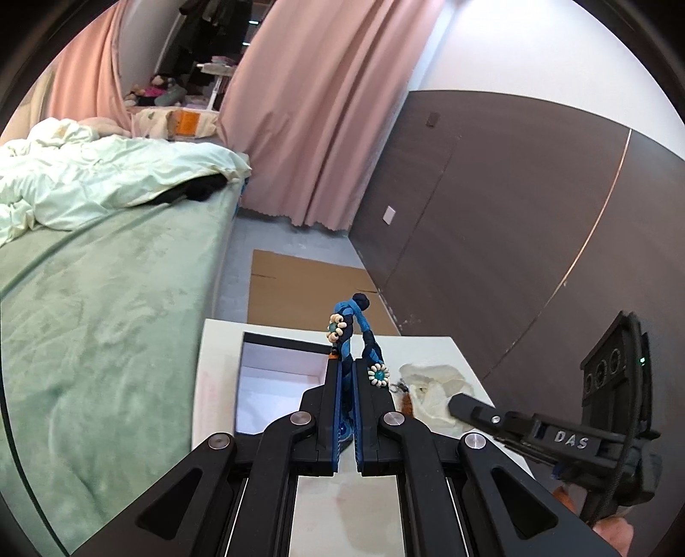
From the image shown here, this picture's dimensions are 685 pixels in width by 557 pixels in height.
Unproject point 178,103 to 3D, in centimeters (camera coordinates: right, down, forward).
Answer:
(-133.7, -156.9, 135.7)

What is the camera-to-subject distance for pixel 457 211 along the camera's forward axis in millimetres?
977

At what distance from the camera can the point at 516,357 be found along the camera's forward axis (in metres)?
0.666

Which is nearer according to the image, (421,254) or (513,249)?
(513,249)

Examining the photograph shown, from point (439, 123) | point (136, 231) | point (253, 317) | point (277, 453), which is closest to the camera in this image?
point (277, 453)

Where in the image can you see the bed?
[107, 321]

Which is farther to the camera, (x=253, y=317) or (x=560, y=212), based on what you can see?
(x=253, y=317)

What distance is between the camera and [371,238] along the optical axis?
1612 mm

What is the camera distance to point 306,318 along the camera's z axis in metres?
1.095

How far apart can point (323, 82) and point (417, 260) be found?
1.140m

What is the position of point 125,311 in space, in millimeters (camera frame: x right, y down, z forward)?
(-301, 18, 270)

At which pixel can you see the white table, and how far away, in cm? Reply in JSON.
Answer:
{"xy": [218, 386], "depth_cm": 26.0}

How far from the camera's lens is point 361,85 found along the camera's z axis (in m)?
1.171

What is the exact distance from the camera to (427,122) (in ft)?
3.844

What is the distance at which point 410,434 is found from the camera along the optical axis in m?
0.073

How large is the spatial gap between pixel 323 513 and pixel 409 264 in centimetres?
116.9

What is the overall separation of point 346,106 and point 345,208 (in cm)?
69.1

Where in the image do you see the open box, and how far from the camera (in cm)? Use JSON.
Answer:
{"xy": [278, 377], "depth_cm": 29.9}

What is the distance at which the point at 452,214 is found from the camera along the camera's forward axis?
3.274 ft

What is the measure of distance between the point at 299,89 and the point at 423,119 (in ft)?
2.398
